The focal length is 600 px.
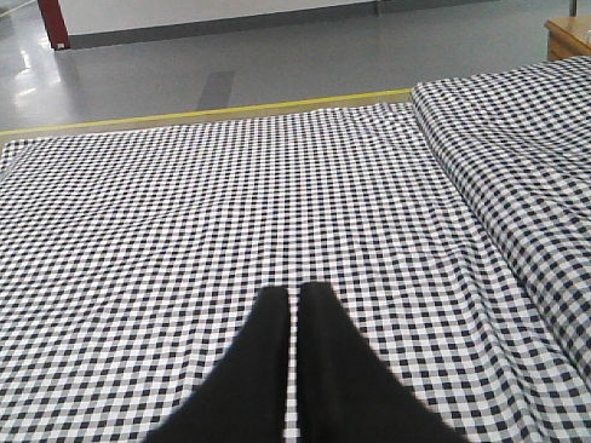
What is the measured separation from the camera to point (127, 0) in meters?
4.35

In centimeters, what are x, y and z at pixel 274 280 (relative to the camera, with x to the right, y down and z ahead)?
(-3.2, 8.7, 89.7)

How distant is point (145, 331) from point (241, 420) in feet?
2.60

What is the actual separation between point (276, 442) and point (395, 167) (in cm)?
111.4

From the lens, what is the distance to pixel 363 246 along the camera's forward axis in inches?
37.22

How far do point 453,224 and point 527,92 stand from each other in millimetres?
436

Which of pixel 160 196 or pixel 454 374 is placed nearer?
pixel 454 374

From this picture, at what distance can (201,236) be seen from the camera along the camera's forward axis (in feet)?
3.37

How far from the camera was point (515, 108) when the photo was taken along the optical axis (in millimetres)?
1187

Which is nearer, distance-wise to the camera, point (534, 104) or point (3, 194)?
point (534, 104)

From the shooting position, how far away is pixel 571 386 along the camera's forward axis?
0.67 m

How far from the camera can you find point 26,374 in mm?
790

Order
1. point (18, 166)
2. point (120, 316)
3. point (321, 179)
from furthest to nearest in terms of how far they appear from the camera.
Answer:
1. point (18, 166)
2. point (321, 179)
3. point (120, 316)

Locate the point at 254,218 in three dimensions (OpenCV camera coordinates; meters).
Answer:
(-0.072, -0.005, 1.061)

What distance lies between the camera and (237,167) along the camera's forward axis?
1.25 metres

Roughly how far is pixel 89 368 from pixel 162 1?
406.8 cm

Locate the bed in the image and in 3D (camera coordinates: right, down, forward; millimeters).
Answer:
(164, 213), at (-244, -15, 1115)

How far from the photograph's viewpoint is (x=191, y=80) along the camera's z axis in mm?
3526
